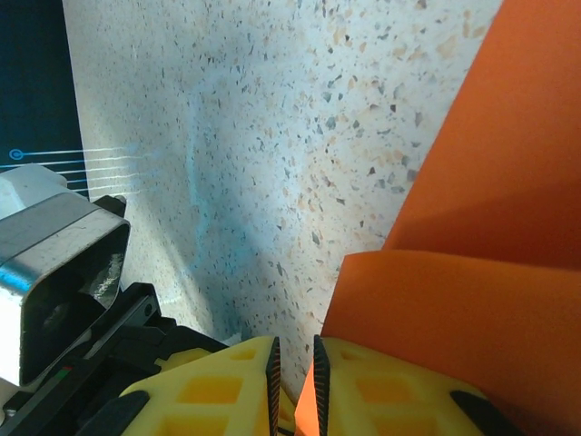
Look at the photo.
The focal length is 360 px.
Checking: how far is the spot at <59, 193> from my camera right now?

112 millimetres

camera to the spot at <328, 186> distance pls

101 millimetres

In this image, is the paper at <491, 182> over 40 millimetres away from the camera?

yes

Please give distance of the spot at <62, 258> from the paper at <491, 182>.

105 millimetres

